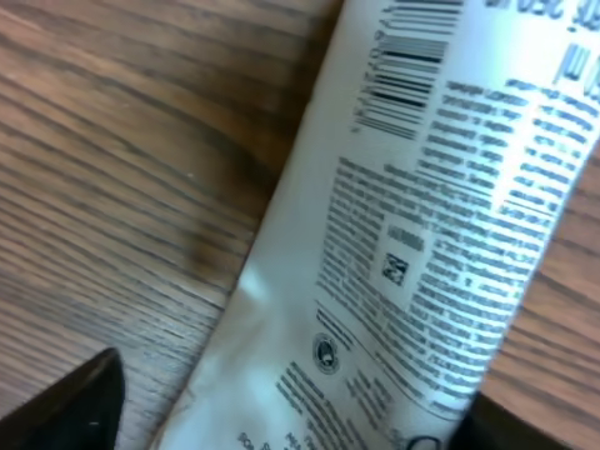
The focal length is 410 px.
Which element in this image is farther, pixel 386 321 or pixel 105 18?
pixel 105 18

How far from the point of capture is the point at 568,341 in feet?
0.408

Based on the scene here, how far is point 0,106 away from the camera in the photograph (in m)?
0.106

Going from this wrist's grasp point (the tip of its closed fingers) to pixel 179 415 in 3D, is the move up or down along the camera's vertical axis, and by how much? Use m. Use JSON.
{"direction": "down", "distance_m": 0.026}

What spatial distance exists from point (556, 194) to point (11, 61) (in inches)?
5.06

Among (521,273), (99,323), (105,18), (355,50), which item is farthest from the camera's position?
(99,323)

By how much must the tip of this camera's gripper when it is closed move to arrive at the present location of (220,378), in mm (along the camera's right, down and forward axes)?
(-13, 9, 19)

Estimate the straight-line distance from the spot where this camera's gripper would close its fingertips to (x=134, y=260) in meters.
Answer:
0.052

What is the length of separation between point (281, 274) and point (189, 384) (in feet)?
0.183

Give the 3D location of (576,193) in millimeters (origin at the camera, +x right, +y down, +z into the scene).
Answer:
(73, -8, 114)

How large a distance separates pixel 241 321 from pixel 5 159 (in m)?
0.083

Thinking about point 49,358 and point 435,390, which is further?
point 49,358

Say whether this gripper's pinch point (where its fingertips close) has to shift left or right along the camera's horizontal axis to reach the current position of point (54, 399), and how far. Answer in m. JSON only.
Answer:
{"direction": "left", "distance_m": 0.032}

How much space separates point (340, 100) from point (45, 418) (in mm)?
77

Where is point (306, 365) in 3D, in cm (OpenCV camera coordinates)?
(0.1, 2.9, 8.5)

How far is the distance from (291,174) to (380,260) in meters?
0.042

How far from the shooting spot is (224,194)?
0.113 metres

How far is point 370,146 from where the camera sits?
7.3 centimetres

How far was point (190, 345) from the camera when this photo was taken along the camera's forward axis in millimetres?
124

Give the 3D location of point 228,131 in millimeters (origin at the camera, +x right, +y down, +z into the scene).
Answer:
(-20, -25, 109)

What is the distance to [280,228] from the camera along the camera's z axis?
10.3 centimetres

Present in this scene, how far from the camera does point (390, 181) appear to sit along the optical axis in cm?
6.8

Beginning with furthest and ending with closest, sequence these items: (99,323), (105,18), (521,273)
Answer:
(99,323), (105,18), (521,273)

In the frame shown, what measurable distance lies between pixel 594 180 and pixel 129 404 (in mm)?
152

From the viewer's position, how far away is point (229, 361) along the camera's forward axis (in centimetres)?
11.1

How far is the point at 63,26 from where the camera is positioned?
0.332 ft

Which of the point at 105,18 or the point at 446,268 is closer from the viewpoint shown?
the point at 446,268
